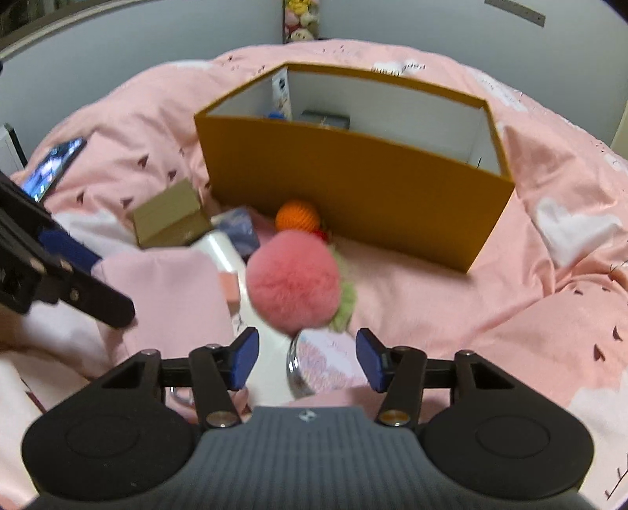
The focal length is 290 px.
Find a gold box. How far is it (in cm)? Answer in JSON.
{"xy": [169, 214], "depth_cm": 21.2}
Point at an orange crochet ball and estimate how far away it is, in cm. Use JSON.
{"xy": [296, 216], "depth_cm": 25.5}
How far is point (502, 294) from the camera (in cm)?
21.8
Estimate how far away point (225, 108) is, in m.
0.272
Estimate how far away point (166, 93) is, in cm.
30.0
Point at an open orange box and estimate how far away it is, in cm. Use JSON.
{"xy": [353, 188], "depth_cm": 23.8}
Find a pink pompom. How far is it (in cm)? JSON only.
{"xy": [292, 278], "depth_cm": 19.8}
